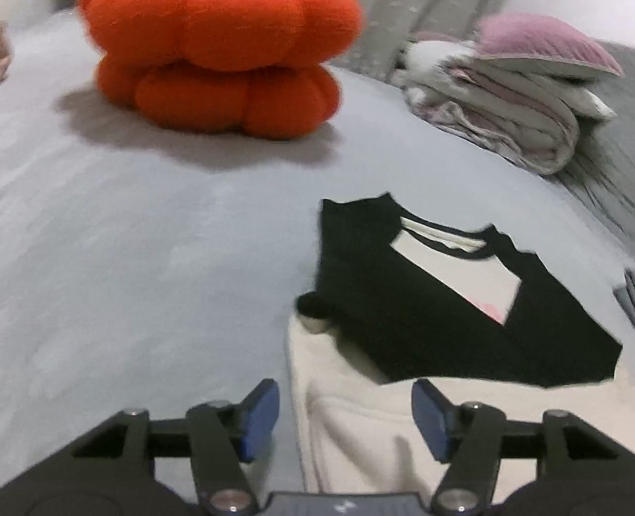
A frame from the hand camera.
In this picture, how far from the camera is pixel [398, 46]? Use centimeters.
211.3
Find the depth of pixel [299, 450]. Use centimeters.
16.7
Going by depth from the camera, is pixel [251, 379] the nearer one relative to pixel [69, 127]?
Yes.
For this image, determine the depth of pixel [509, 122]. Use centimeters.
96.8
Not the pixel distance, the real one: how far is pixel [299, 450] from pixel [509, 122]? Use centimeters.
108.7
